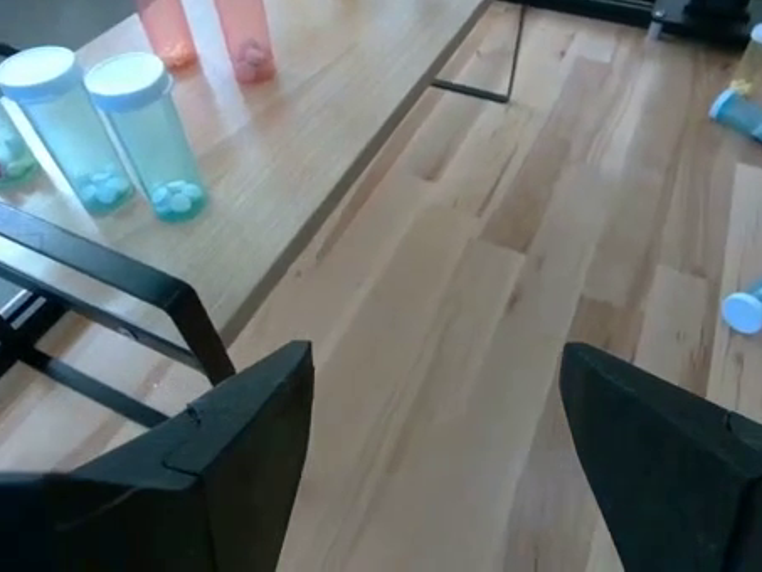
(1) Depth-wise, the pink bottle at <258, 59> or the pale blue bottle at <759, 303>: which comes first?
Solution: the pink bottle
(2) width of the white cap at <128, 83>? A rough figure will do.
Solution: approx. 27 mm
(3) The white cap at <128, 83> to the pink bottle at <258, 59>, how far? A rough figure will do.
Solution: approx. 102 mm
(4) If I'm looking through this camera, how far away is the white cap at <128, 83>? A rough figure will do.
Solution: approx. 189 mm
